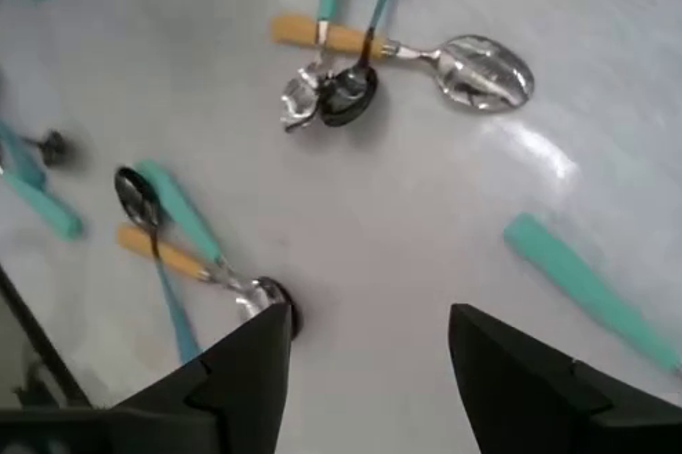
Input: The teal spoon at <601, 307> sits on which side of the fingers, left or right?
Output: From what I can see, right.
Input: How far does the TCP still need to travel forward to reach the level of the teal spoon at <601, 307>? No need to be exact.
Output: 0.13m in the pointing direction.
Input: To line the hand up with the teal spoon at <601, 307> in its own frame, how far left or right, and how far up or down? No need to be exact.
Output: It's 0.14m to the right and 0.06m down.
